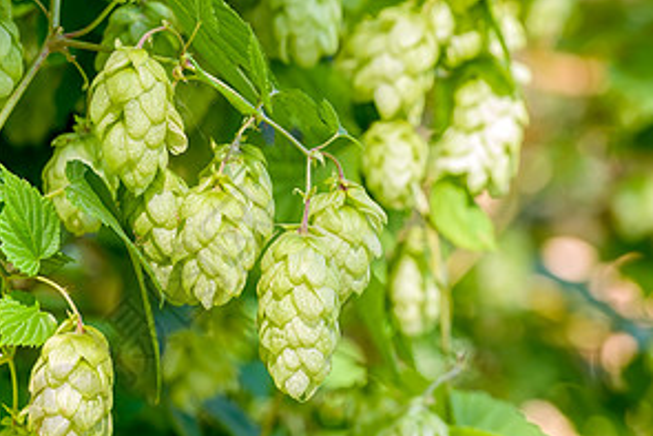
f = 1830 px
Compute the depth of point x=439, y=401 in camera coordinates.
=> approx. 600 mm
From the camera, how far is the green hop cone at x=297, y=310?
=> approx. 410 mm
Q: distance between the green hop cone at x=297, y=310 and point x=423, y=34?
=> approx. 174 mm
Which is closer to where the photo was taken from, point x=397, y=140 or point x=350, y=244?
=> point x=350, y=244
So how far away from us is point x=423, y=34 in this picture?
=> approx. 555 mm
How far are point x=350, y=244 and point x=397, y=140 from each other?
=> approx. 127 mm
